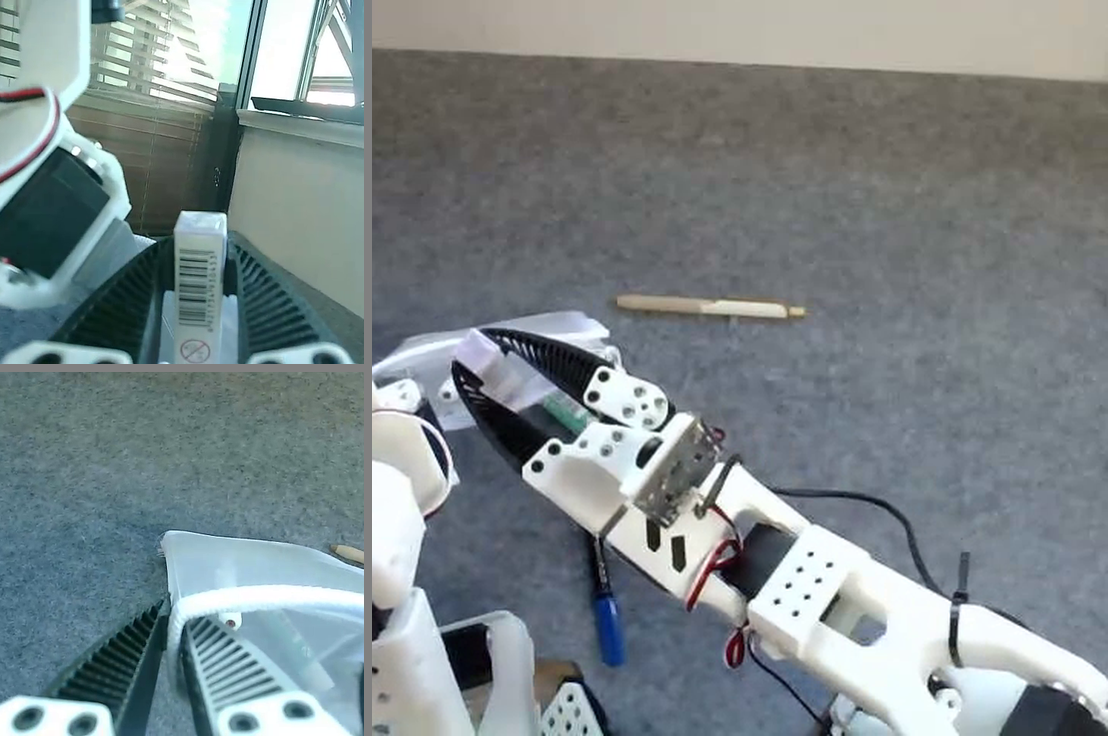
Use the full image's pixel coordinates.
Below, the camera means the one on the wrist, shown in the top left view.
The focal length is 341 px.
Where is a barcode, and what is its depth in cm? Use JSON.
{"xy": [199, 288], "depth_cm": 11.6}
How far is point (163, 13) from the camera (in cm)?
62.3
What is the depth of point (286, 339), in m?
0.081
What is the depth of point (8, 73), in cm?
51.3
